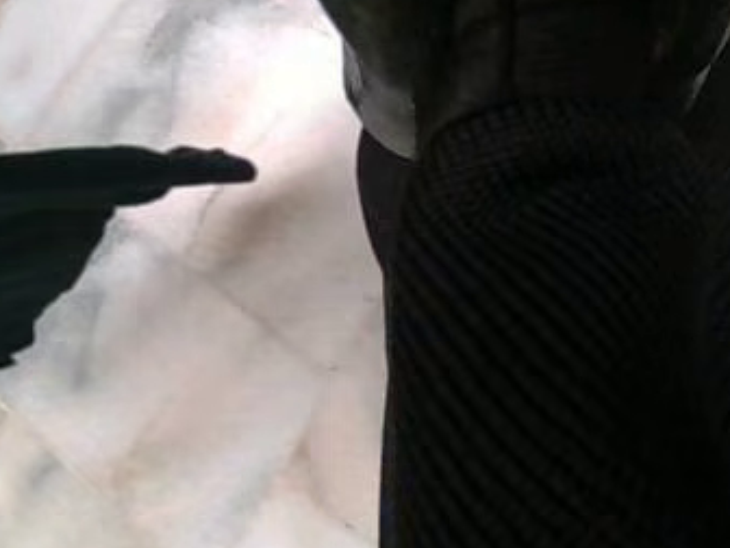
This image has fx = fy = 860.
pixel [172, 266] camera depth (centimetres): 88
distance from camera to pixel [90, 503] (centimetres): 94
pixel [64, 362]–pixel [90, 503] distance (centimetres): 15
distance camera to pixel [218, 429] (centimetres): 87
